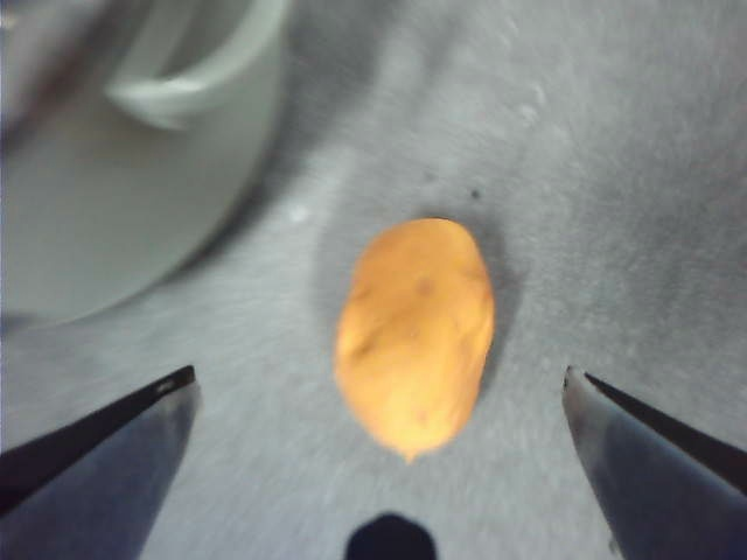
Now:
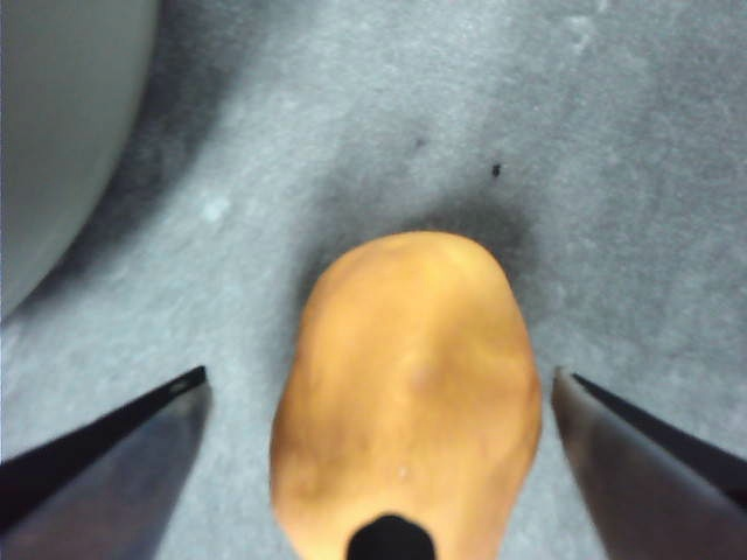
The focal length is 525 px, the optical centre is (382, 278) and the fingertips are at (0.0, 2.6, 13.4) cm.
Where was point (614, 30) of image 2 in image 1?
[548, 114]
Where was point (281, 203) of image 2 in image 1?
[341, 212]
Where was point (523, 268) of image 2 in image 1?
[491, 253]
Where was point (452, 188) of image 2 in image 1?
[447, 204]
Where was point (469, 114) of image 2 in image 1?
[459, 161]
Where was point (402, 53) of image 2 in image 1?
[418, 125]
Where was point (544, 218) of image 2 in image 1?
[505, 224]
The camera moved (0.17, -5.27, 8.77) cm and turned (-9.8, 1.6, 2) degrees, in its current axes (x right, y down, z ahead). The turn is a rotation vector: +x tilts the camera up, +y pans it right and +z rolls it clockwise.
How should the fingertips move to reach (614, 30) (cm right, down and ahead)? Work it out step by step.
Same point in image 1: (548, 114)
Lens distortion: small
With the camera's turn undone = (548, 114) rotated by (9.8, -1.6, -2) degrees = (536, 5)
Shift in x = 536 - 614 = -78 px
Pixels from centre = 536 - 382 = 154 px
Depth = (focal length * move right - pixels from centre * move ahead) / shift = (525 * 0.17 - 154 * 8.77) / (-78) = (89.25 - 1350.58) / (-78) = -1261.33 / (-78) = 16.2 cm
Right of the camera = (x - centre x) * depth / focal length = (614 - 382) * 16.2 / 525 = 7.2 cm
Down from the camera = (y - centre y) * depth / focal length = (30 - 278) * 16.2 / 525 = -7.7 cm
Offset = (right, down, depth) - fingertips = (7.2, -7.7, 16.2) - (0.0, 2.6, 13.4) = (7.2, -10.3, 2.8) cm
Between the fingers? no
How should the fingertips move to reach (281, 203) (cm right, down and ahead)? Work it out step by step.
Same point in image 1: (341, 212)
Lens distortion: small
With the camera's turn undone = (341, 212) rotated by (9.8, -1.6, -2) degrees = (320, 119)
Shift in y = 119 - 203 = -84 px
Pixels from centre = 119 - 278 = -159 px
Depth = (focal length * move down - pixels from centre * move ahead) / shift = (525 * (-5.27) - (-159) * 8.77) / (-84) = (-2766.75 - (-1394.43)) / (-84) = -1372.32 / (-84) = 16.3 cm
Right of the camera = (x - centre x) * depth / focal length = (281 - 382) * 16.3 / 525 = -3.1 cm
Down from the camera = (y - centre y) * depth / focal length = (203 - 278) * 16.3 / 525 = -2.3 cm
Offset = (right, down, depth) - fingertips = (-3.1, -2.3, 16.3) - (0.0, 2.6, 13.4) = (-3.1, -4.9, 2.9) cm
Between the fingers? no
